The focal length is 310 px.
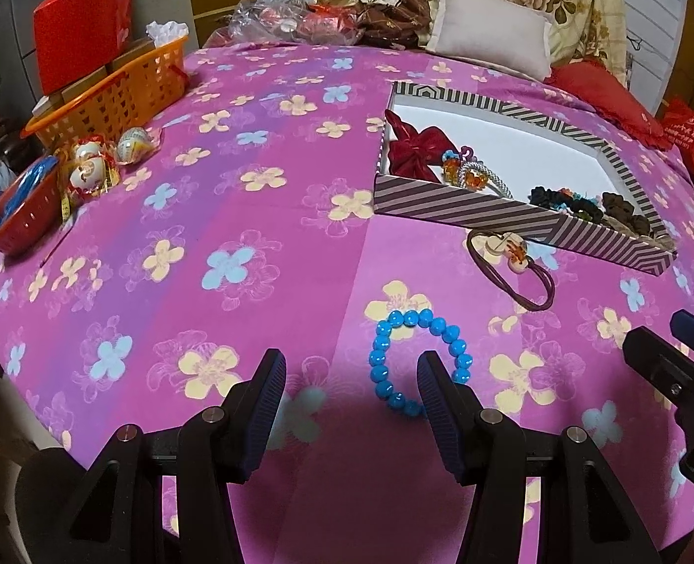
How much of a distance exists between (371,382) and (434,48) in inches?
37.37

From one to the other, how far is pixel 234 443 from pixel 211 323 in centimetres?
12.5

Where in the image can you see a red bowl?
(17, 209)

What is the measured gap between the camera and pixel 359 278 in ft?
0.650

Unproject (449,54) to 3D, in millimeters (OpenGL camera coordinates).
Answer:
(302, 675, -683)

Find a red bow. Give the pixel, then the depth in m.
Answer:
(411,151), 0.234 m

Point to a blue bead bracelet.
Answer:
(406, 353)

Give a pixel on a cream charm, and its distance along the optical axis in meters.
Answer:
(512, 266), 0.200 meters

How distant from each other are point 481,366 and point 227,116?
1.276 ft

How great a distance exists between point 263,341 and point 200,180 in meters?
0.190

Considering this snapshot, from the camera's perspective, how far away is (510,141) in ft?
1.019

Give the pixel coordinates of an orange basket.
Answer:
(116, 92)

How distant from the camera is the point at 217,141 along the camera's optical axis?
1.010ft

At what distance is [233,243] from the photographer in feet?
0.711

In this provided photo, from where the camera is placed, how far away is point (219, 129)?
1.064 feet

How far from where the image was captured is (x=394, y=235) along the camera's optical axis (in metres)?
0.219

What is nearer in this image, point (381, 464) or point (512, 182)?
point (381, 464)

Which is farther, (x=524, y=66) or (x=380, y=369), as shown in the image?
(x=524, y=66)

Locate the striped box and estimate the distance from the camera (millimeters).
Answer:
(453,206), 208 millimeters

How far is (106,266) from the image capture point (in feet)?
0.680

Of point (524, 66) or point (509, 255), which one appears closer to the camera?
point (509, 255)

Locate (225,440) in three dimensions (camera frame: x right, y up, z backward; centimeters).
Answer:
(-3.3, -4.2, -6.9)

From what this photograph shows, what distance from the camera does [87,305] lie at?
0.605ft
